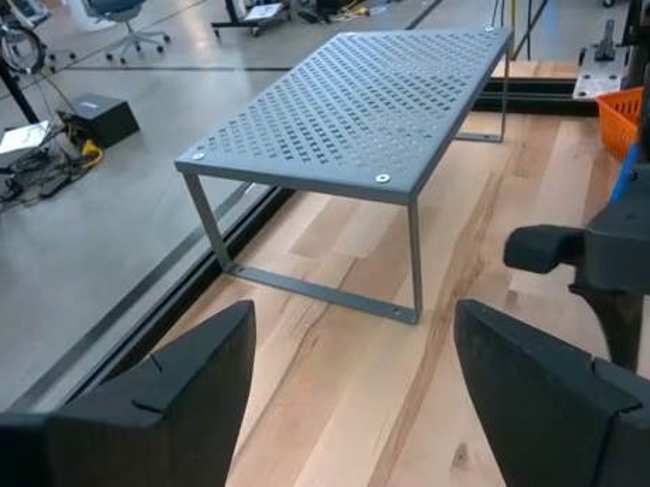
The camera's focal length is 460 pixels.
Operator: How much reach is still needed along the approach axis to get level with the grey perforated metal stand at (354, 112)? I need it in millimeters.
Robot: It's 320 mm.
